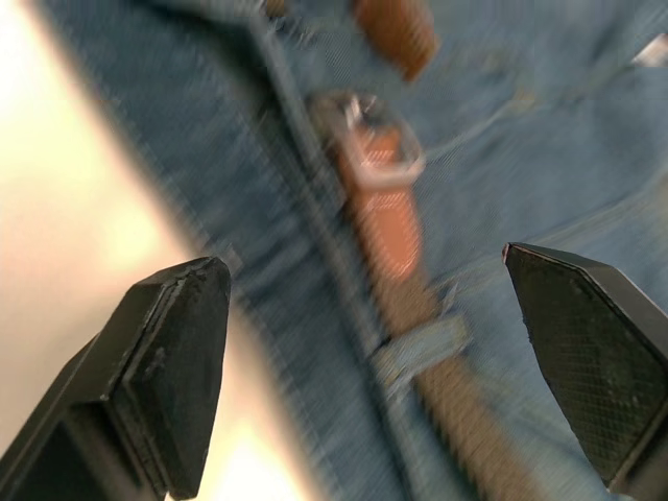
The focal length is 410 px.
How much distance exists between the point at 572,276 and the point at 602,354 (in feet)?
0.05

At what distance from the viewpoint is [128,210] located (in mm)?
113

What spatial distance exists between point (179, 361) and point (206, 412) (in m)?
0.02

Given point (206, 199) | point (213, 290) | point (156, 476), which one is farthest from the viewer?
point (206, 199)

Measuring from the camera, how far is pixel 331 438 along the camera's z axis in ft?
0.40

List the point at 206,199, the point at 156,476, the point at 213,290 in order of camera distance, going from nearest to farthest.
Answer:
the point at 156,476 < the point at 213,290 < the point at 206,199

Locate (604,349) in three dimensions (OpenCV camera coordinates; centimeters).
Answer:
(4.4, 1.7, 6.6)

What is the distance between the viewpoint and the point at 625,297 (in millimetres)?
65

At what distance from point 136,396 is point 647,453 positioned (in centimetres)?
7.5

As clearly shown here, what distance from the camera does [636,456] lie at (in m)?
0.06

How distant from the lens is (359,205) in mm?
134

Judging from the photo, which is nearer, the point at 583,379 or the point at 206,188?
the point at 583,379

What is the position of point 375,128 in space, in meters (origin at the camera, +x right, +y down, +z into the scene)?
(0.015, -0.041, 0.144)

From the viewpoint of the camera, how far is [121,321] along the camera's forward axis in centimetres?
6.4

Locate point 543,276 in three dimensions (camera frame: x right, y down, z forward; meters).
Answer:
(0.043, 0.006, 0.084)

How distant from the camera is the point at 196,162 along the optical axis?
4.73 inches

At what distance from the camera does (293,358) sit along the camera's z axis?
123 mm

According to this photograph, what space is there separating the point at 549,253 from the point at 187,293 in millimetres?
72

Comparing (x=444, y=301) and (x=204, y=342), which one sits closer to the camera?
(x=204, y=342)

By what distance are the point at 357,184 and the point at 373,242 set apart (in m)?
0.02

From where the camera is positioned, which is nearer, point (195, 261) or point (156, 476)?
point (156, 476)

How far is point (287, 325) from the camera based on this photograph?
12.4 centimetres

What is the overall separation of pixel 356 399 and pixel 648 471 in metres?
0.08
